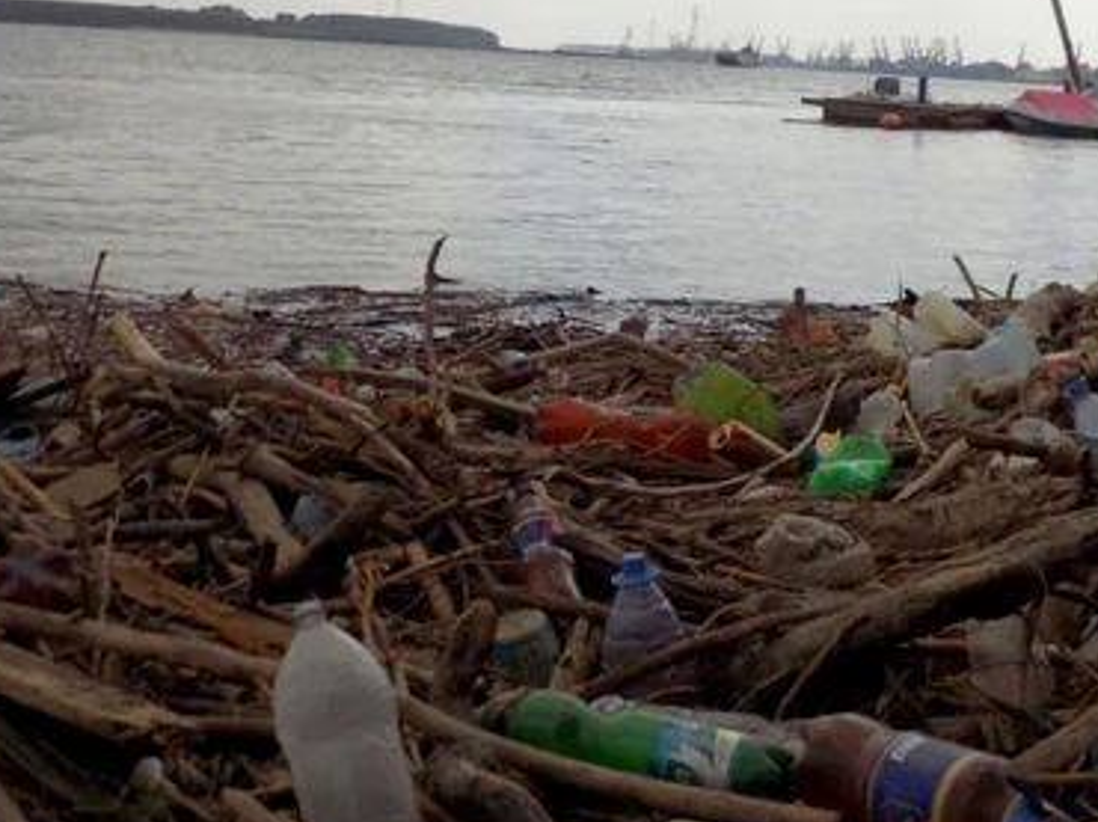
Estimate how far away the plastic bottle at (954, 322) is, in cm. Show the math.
Opposite edges: (916, 300), (979, 341)
Real size ≈ 27.8 cm
Apparent size = √((979 − 916)² + (341 − 300)²) = 75 px
Focal length ≈ 1650 px
Depth = focal length × real size / apparent size = 1650 × 27.8 / 75 = 611.6 cm
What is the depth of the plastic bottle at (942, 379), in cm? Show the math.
Opposite edges: (938, 351), (937, 416)
Real size ≈ 20.2 cm
Apparent size = √((938 − 937)² + (416 − 351)²) = 65 px
Depth = focal length × real size / apparent size = 1650 × 20.2 / 65 = 512.8 cm
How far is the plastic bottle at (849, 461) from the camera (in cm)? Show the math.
Opposite edges: (811, 470), (891, 469)
Real size ≈ 20.0 cm
Apparent size = √((891 − 811)² + (470 − 469)²) = 80 px
Depth = focal length × real size / apparent size = 1650 × 20.0 / 80 = 412.5 cm
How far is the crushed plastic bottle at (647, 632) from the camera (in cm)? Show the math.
Opposite edges: (655, 562), (633, 695)
Real size ≈ 22.9 cm
Apparent size = √((655 − 633)² + (695 − 562)²) = 135 px
Depth = focal length × real size / apparent size = 1650 × 22.9 / 135 = 279.9 cm
